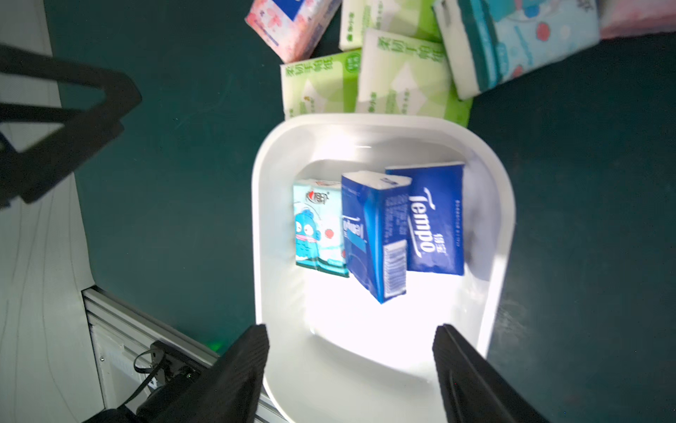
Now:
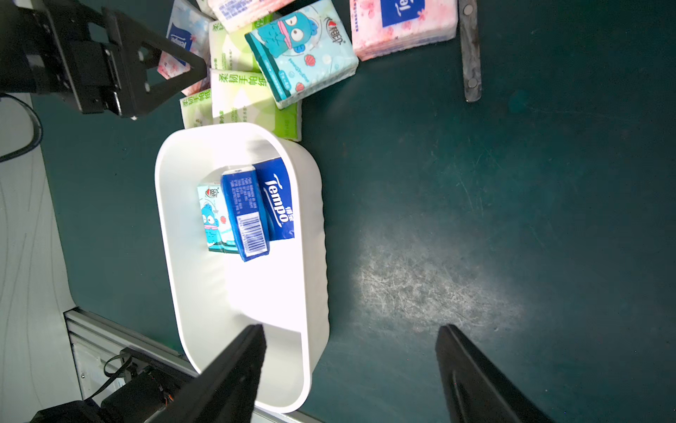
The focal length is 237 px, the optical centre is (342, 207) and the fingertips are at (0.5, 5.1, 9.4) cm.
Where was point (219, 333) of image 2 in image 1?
[297, 359]
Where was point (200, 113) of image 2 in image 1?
[313, 89]
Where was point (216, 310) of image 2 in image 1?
[294, 330]
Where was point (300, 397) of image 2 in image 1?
out of view
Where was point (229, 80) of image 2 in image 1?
[391, 47]
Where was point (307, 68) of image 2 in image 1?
[536, 44]
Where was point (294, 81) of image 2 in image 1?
[514, 62]
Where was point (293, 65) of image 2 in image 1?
[518, 36]
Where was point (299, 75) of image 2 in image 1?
[524, 53]
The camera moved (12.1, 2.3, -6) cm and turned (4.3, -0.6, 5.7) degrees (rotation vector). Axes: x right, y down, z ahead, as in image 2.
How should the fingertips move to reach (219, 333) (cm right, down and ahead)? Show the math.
Match in image 1: (297, 359)
Lens distortion: small
Without the rotation = (297, 359) rotated by (-4.3, 0.6, -5.7) degrees = (314, 389)
Parallax in x = 314 − 219 = 95 px
Pixels from centre = 314 − 342 = -28 px
Depth = (focal length × move right − pixels from centre × move ahead) / parallax = (237 × 12.1 − (-28) × (-6)) / 95 = (2867.7 − 168) / 95 = 2699.7 / 95 = 28.4 cm
Right of the camera ≈ -14.8 cm
Down from the camera ≈ 14.1 cm
Offset = (right, down, depth) − fingertips = (-14.8, 14.1, 28.4) − (0.5, 5.1, 9.4) = (-15.3, 9.0, 19.0) cm
Between the fingers? no
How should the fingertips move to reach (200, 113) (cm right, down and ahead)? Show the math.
Match in image 1: (313, 89)
Lens distortion: small
Without the rotation = (313, 89) rotated by (-4.3, 0.6, -5.7) degrees = (306, 114)
Parallax in x = 306 − 200 = 106 px
Pixels from centre = 306 − 342 = -36 px
Depth = (focal length × move right − pixels from centre × move ahead) / parallax = (237 × 12.1 − (-36) × (-6)) / 106 = (2867.7 − 216) / 106 = 2651.7 / 106 = 25.0 cm
Right of the camera ≈ -15.1 cm
Down from the camera ≈ -9.2 cm
Offset = (right, down, depth) − fingertips = (-15.1, -9.2, 25.0) − (0.5, 5.1, 9.4) = (-15.6, -14.3, 15.6) cm
Between the fingers? no
